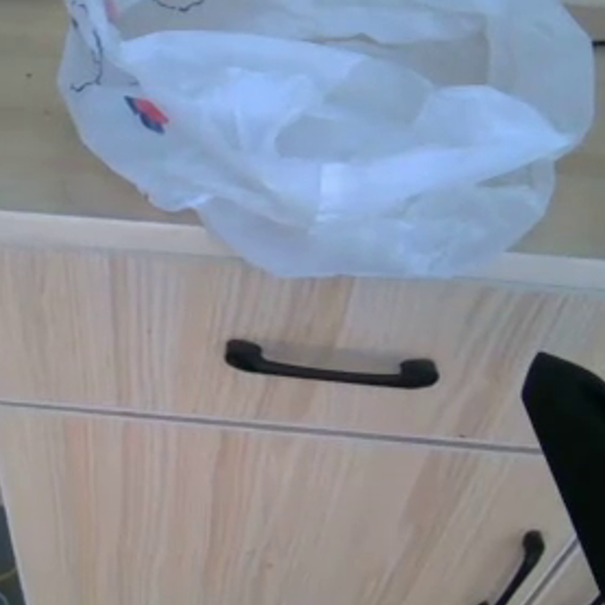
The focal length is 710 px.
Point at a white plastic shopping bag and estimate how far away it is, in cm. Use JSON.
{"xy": [336, 107], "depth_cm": 30.3}
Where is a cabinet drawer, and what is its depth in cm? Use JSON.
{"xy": [164, 323], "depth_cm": 42.1}
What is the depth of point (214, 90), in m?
0.305
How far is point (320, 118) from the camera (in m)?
0.303
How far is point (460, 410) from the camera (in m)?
0.455
